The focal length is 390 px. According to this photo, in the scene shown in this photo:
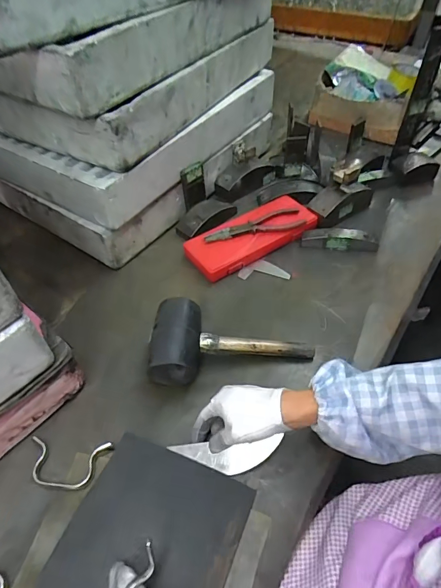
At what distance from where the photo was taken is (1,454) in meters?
0.48

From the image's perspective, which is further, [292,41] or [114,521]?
[292,41]

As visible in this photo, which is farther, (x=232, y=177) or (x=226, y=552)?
(x=232, y=177)

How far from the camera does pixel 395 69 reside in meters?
1.12

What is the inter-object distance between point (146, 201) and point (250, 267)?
21.7 centimetres

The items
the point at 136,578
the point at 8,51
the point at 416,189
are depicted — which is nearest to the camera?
the point at 136,578

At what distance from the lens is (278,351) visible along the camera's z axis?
1.852ft

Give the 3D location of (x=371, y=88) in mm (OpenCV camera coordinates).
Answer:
(404, -547, 1036)

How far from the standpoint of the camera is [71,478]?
471mm

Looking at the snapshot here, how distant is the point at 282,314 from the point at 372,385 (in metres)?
0.23

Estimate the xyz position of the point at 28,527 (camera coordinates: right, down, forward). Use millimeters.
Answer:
(-219, 266, 442)

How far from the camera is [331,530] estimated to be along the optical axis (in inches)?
17.86

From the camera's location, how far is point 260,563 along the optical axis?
16.19 inches

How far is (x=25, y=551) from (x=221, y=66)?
2.662 feet

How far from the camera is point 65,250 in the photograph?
782mm

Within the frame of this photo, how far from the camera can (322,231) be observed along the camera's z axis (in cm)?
72.4

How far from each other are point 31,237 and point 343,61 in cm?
98.9

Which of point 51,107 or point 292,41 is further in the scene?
point 292,41

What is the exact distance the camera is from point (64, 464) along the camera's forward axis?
48.3 cm

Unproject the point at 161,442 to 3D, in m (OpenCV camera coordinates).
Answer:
(-0.076, 0.191, 0.497)

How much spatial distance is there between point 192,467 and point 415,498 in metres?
0.26

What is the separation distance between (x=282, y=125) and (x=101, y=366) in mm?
868

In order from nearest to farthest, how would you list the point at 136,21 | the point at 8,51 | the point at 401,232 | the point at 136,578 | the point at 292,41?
the point at 136,578 < the point at 8,51 < the point at 136,21 < the point at 401,232 < the point at 292,41
